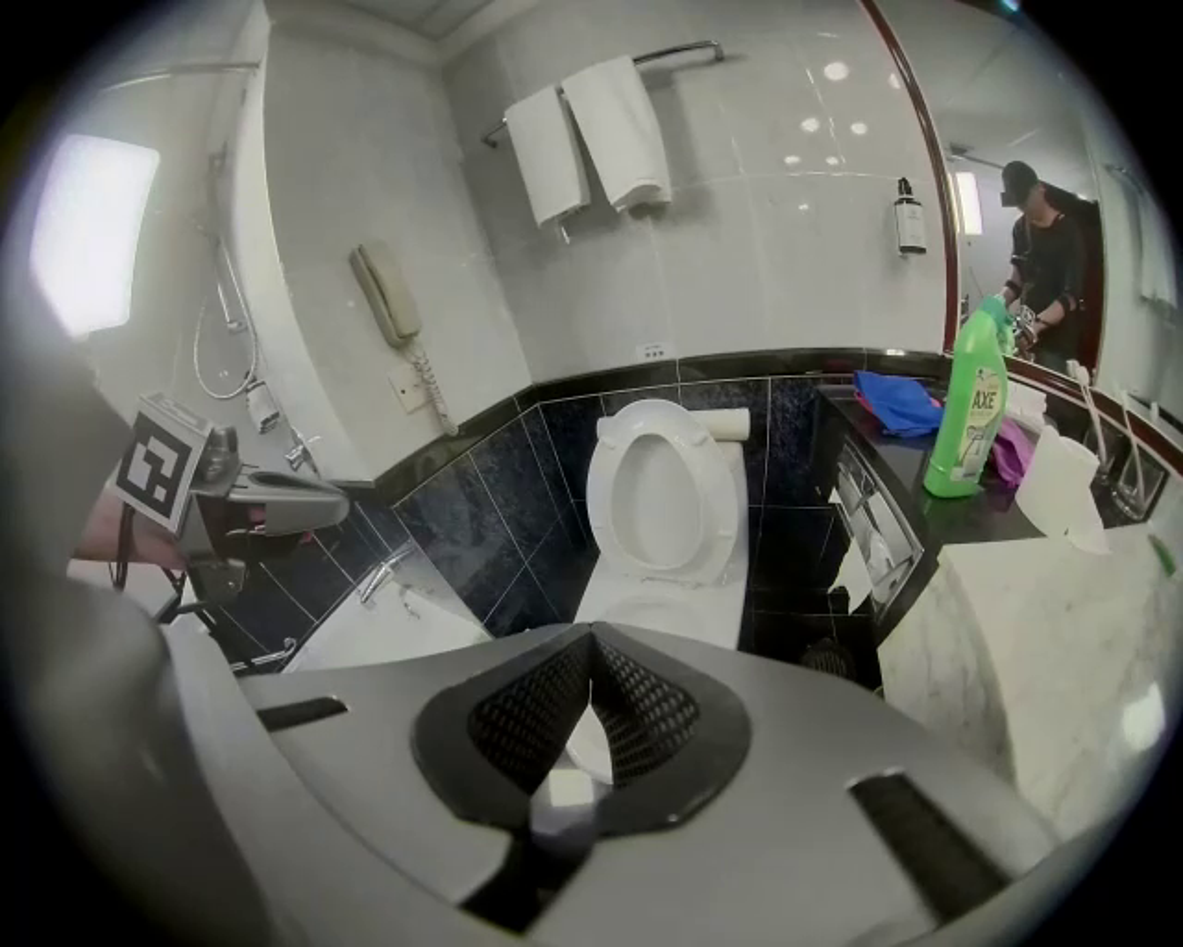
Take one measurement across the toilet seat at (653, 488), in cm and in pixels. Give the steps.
Physical size: about 33.5 cm
Edges: (587, 479), (736, 500)
Size in pixels = sqrt((736 - 587)^2 + (500 - 479)^2) = 150 px
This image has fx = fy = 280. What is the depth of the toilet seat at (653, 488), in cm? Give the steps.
Depth = focal length * physical size / size in pixels = 280 * 33.5 / 150 = 62.5 cm
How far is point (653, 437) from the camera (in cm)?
57.7
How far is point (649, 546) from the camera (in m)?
0.705
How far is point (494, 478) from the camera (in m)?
0.747
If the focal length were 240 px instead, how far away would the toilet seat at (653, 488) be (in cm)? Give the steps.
Depth = focal length * physical size / size in pixels = 240 * 33.5 / 150 = 53.6 cm
